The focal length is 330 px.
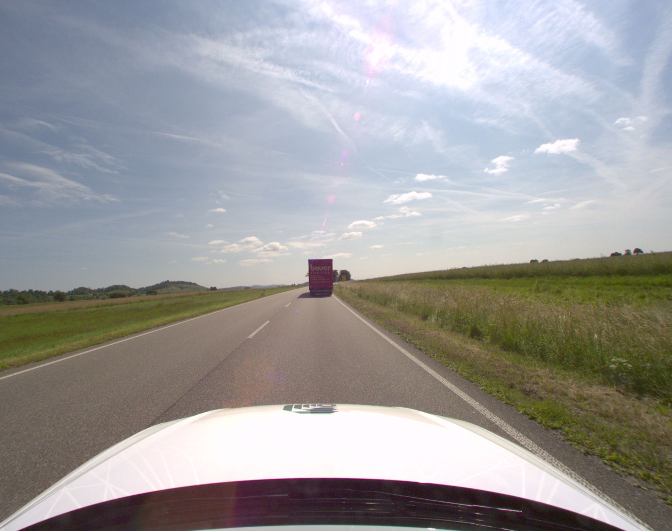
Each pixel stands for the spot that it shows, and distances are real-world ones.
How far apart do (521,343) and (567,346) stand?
107cm

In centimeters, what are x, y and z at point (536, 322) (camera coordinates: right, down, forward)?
(483, 138, 840)

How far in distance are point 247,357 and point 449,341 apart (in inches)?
186

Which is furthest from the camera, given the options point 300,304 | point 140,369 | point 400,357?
point 300,304

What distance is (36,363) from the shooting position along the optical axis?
21.6 feet

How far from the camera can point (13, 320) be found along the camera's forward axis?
121 ft

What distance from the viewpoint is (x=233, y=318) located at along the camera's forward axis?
14.7 metres

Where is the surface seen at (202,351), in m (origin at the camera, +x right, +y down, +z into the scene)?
(-3.03, 1.93, 7.07)

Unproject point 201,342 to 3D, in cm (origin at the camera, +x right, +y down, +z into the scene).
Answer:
(-368, 206, 848)

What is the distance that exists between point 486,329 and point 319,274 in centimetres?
2565

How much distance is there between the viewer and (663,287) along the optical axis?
37.6 ft

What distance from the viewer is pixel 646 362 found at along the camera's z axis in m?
4.68

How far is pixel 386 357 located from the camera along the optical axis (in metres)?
6.58

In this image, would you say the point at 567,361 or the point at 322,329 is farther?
the point at 322,329

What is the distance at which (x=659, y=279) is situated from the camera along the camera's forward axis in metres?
13.3

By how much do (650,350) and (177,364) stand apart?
24.4ft

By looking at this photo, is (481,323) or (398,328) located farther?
(398,328)

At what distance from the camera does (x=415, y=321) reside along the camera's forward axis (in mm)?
11990

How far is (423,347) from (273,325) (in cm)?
577

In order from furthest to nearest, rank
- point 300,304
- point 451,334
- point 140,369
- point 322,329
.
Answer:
point 300,304, point 322,329, point 451,334, point 140,369

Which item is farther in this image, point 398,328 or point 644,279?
point 644,279

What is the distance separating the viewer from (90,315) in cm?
3670

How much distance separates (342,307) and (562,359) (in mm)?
14055
